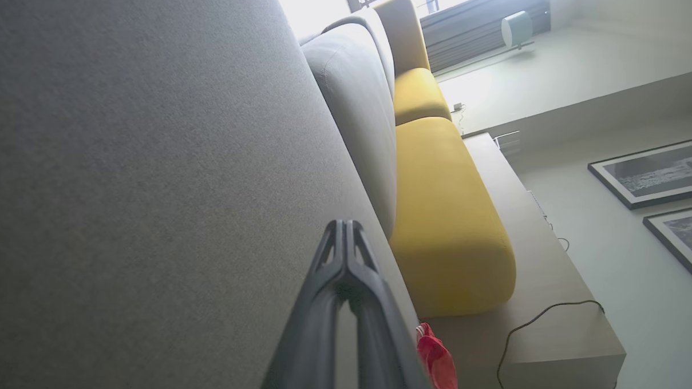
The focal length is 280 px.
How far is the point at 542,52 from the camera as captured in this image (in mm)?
2570

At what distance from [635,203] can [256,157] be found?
1.829 metres

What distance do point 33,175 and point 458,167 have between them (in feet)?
3.809

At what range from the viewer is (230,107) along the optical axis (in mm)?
214

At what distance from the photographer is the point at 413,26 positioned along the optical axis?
7.742 ft

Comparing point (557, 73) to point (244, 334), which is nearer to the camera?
point (244, 334)

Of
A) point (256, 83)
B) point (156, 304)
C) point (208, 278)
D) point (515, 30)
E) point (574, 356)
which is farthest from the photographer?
point (515, 30)

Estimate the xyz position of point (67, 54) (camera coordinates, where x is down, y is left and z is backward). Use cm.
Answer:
(-6.6, 13.2, -12.0)

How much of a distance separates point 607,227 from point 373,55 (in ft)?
4.408

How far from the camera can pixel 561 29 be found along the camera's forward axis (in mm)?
2939

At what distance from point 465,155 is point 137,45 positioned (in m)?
1.239

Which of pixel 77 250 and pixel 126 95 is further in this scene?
pixel 126 95

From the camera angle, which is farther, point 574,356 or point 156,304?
point 574,356

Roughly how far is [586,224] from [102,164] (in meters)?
1.768

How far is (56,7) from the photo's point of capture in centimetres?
11.8

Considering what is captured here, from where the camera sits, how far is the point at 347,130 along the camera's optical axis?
67.2 centimetres

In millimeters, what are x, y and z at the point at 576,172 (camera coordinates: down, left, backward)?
(-129, -1353, -1618)

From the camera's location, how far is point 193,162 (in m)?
0.173

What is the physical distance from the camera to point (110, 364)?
12.3 centimetres

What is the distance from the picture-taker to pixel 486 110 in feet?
6.738

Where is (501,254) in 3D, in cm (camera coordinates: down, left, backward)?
(16.9, -43.9, -79.9)

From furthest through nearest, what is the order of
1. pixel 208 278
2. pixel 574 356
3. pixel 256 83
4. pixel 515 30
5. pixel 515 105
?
pixel 515 30 > pixel 515 105 > pixel 574 356 > pixel 256 83 > pixel 208 278

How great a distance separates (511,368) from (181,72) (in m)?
1.051
